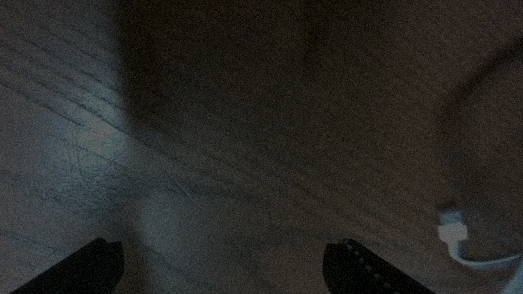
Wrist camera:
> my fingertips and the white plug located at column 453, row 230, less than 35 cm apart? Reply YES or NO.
YES
